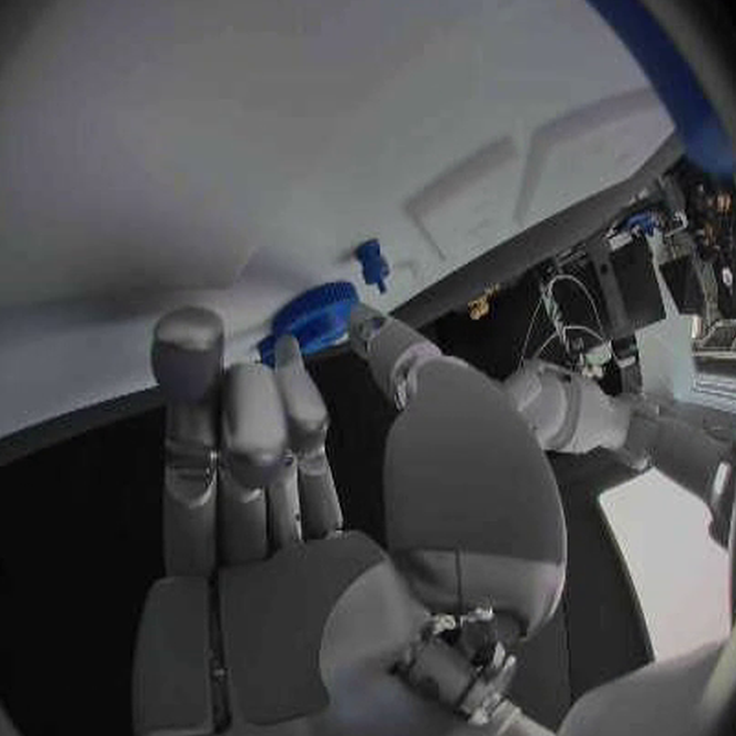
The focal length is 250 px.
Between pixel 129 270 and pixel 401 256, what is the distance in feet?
0.478

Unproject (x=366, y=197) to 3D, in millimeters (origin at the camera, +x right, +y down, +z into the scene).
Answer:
(0, -51, 85)

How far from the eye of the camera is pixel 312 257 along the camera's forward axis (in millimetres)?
106

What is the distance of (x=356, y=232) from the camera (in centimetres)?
10.6

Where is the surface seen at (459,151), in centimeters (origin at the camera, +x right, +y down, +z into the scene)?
(3.6, -6.6, 7.9)

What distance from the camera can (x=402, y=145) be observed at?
68 mm

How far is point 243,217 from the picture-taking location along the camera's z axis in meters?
0.060

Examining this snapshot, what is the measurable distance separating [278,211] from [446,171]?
0.228ft

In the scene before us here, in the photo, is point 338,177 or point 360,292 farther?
point 360,292

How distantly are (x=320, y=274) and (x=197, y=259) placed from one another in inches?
2.79

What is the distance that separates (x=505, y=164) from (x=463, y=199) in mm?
26

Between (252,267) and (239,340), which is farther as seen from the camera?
(239,340)

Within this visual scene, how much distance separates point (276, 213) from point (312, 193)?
12mm

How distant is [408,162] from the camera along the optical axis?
0.077m

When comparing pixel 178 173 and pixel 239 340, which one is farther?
pixel 239 340

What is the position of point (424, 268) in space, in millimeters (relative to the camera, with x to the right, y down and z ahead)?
(50, -70, 209)

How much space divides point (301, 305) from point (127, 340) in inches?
3.54

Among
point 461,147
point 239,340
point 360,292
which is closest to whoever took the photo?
point 461,147

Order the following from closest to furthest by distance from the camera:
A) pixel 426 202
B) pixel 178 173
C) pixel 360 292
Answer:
1. pixel 178 173
2. pixel 426 202
3. pixel 360 292

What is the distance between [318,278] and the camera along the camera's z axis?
0.422ft

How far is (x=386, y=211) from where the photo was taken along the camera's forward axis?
10.1cm

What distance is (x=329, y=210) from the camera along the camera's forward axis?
8.2cm

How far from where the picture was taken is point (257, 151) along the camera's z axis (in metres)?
0.044
